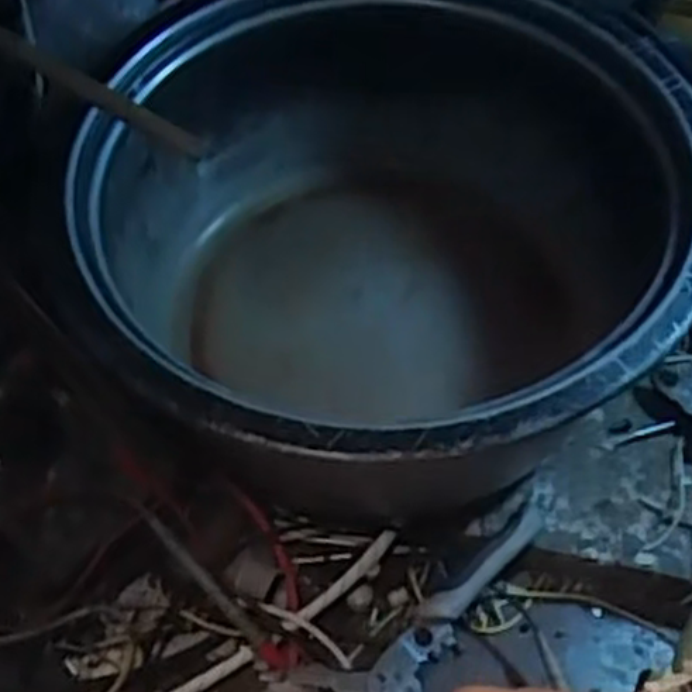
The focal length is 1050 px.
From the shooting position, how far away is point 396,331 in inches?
26.91

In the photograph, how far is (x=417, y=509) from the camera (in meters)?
0.602

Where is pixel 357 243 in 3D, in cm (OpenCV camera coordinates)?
(0.8, -7.2, 73.2)

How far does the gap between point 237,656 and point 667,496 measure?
0.274m

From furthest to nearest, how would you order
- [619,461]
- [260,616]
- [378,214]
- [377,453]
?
[378,214], [619,461], [260,616], [377,453]

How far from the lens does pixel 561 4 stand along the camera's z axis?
2.105ft

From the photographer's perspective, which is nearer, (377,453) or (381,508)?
(377,453)

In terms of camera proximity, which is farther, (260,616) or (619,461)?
(619,461)

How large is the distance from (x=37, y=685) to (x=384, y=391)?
0.267 meters

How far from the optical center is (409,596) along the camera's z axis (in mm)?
610

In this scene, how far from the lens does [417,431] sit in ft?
1.544

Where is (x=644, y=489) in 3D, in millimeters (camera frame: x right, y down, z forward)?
(184, 89, 642)

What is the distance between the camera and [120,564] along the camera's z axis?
0.590m

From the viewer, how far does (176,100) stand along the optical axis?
65.6cm

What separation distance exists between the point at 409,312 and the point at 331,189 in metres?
0.122

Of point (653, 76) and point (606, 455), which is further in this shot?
point (606, 455)

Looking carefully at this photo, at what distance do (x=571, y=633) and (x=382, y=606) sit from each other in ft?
0.366

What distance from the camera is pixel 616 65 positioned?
61.7 centimetres

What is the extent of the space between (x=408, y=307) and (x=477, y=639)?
0.214m

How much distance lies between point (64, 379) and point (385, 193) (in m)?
0.274

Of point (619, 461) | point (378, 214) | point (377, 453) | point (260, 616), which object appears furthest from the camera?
point (378, 214)

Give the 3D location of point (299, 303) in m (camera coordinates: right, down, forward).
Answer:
(-0.030, -0.028, 0.688)

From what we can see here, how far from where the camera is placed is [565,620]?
0.615 metres
